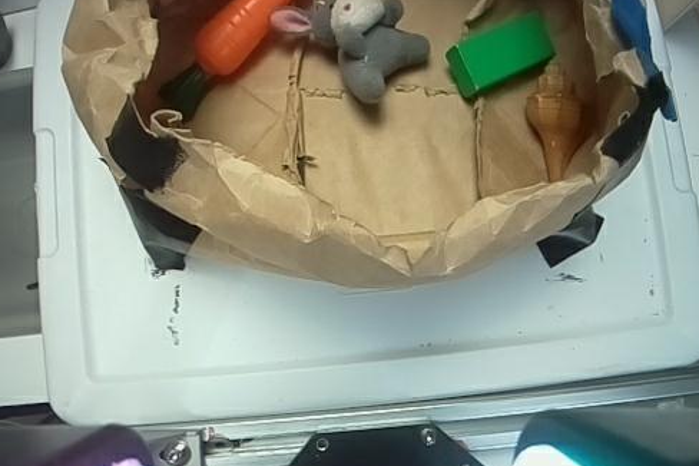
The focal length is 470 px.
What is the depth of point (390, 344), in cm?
27.8
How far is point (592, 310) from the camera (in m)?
0.277
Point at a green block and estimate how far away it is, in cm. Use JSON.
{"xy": [499, 56], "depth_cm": 26.6}
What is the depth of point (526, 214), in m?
0.168
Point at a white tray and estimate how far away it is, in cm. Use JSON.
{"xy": [357, 324], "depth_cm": 27.9}
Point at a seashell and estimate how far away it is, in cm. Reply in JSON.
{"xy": [553, 116], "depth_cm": 26.2}
